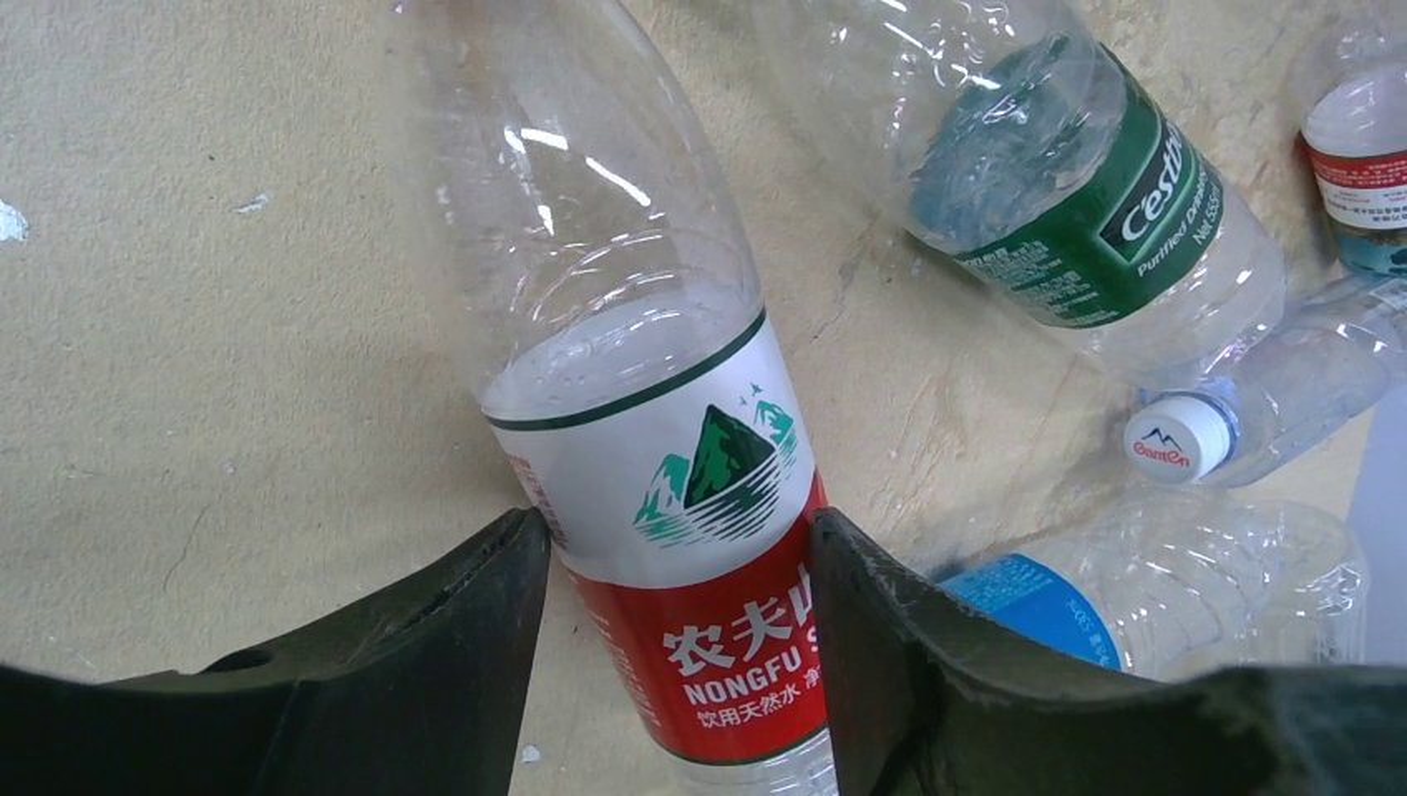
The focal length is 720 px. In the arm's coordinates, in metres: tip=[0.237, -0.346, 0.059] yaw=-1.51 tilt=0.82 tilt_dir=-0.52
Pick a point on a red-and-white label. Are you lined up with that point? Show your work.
Red-and-white label: at (671, 481)
Where the gripper would land if lowered straight down: (678, 520)
Error right in the picture ≈ -0.011 m
Error up in the picture ≈ 0.015 m
Picture right, in the arm's axes = (cos(yaw), sin(yaw)) = (cos(-1.51), sin(-1.51)) = (0.061, -0.998)
Picture up, in the arm's axes = (-sin(yaw), cos(yaw)) = (0.998, 0.061)
Move = error right × picture right + error up × picture up = -0.011 × (0.061, -0.998) + 0.015 × (0.998, 0.061) = (0.014, 0.012) m
Goal = tip + move = (0.237, -0.346) + (0.014, 0.012) = (0.251, -0.334) m
Distance to move = √(0.014² + 0.012²) = 0.018 m
Lined up (within 0.02 m)? 0.018 < 0.02, so yes
